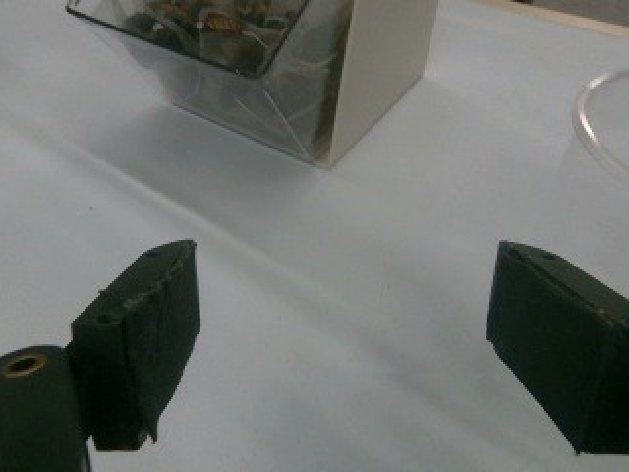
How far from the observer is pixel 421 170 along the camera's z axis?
246 millimetres

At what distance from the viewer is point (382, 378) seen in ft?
0.554

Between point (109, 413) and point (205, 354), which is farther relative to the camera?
point (205, 354)

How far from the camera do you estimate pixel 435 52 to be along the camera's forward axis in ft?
1.087

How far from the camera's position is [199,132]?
10.51 inches

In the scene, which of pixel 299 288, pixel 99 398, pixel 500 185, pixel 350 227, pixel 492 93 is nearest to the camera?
pixel 99 398

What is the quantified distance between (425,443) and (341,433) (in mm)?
30

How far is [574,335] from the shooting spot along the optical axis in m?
0.073

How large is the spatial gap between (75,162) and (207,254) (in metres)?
0.114

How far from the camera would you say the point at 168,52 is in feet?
0.606

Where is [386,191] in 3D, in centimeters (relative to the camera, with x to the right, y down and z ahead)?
(3.9, -2.4, 23.5)

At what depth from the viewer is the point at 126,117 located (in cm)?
27.9

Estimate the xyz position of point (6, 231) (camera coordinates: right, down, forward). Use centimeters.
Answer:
(-16.1, -0.3, 21.7)

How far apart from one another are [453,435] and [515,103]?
0.225 metres

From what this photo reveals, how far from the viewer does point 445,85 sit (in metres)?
0.302

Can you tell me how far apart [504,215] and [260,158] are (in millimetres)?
138

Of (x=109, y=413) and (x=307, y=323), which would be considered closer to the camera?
(x=109, y=413)

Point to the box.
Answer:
[282, 67]
